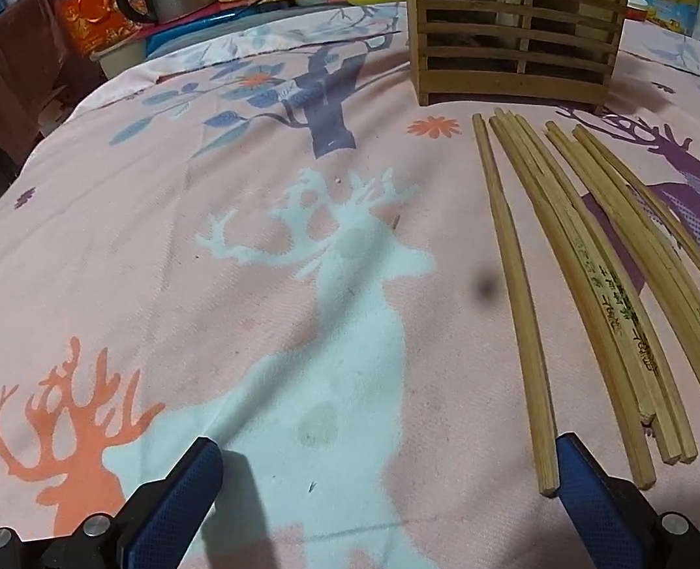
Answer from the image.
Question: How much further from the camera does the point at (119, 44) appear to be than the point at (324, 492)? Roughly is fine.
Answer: about 1.19 m

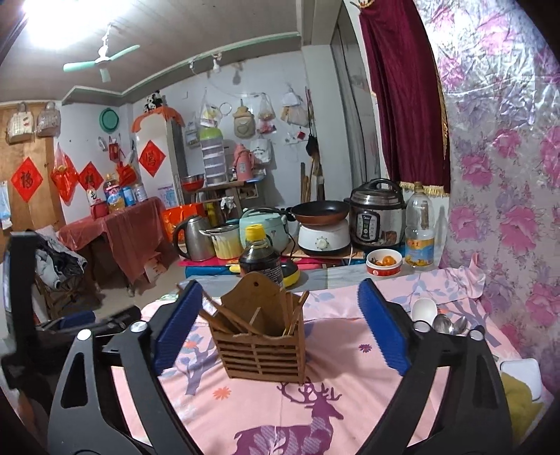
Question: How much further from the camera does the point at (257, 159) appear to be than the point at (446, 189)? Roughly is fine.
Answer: about 1.72 m

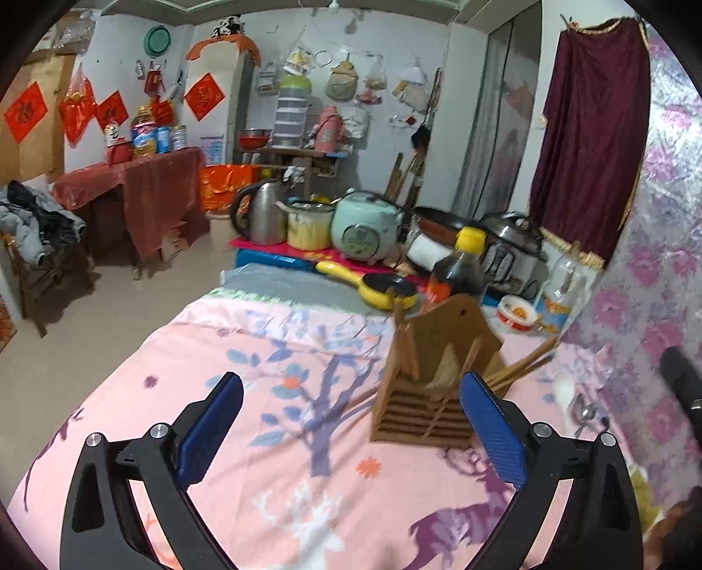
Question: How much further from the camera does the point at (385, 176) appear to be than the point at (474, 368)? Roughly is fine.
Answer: about 1.83 m

